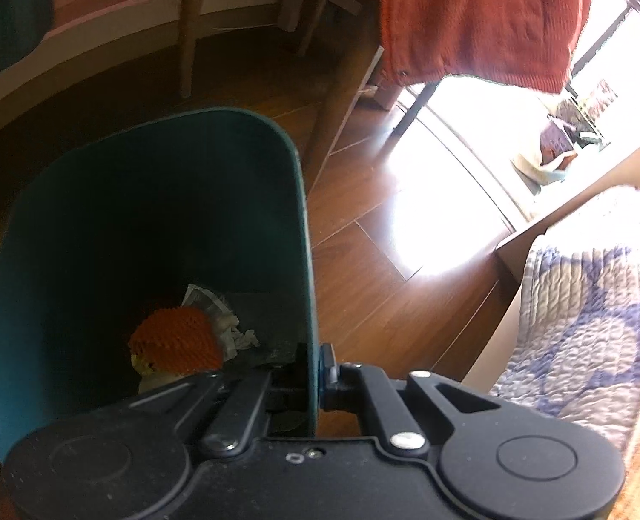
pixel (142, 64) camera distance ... 22.1 inches.
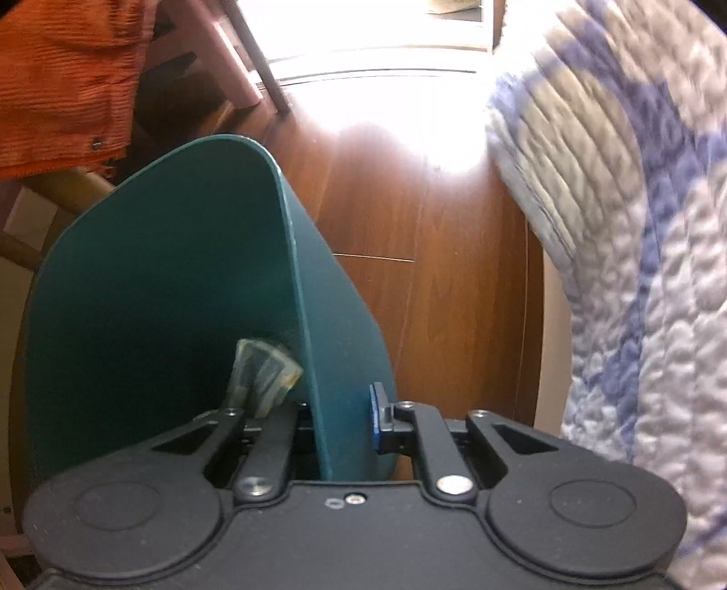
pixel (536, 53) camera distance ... 3.7 inches.
